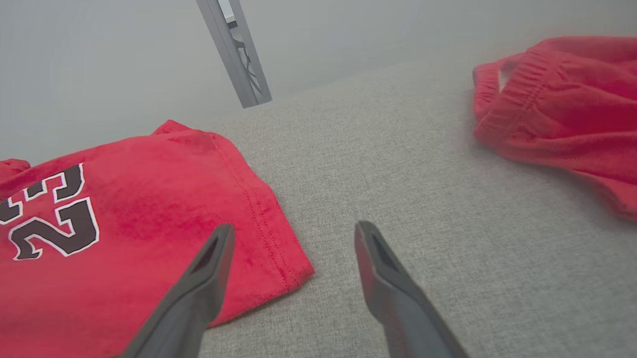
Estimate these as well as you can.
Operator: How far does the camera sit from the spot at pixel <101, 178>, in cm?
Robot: About 24.0 centimetres.
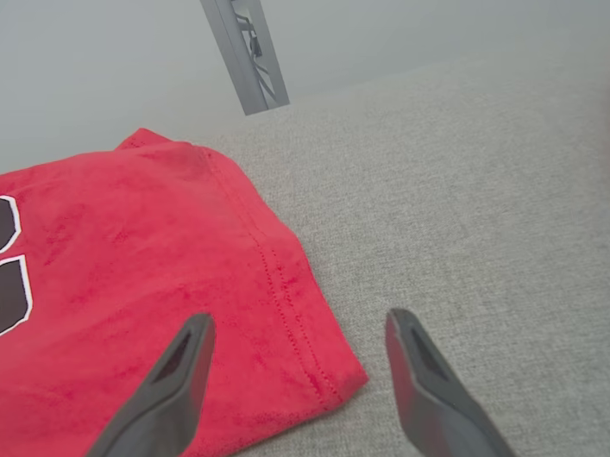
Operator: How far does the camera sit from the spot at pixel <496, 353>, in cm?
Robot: About 14.2 centimetres.
